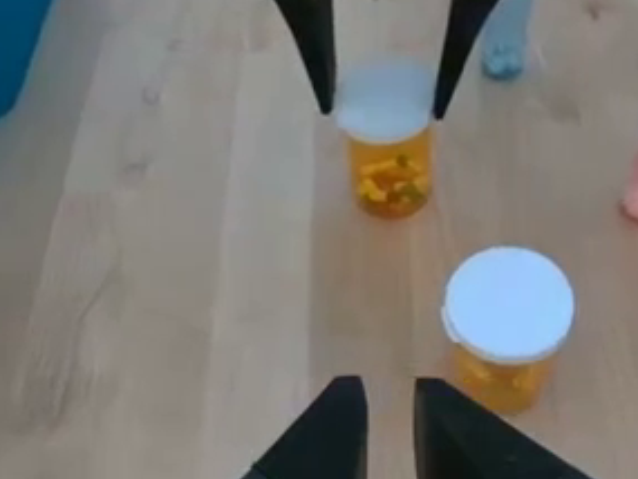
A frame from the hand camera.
If this photo were placed immediately to the right of another photo, would the small white cap near (507,314) be closer to the join than to this photo's outer edge? Return JSON. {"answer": "no"}
If the small amber bottle near (388,90) is to end up where the small white cap near (507,314) is now, must it go right or left in the camera view? Return JSON. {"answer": "right"}
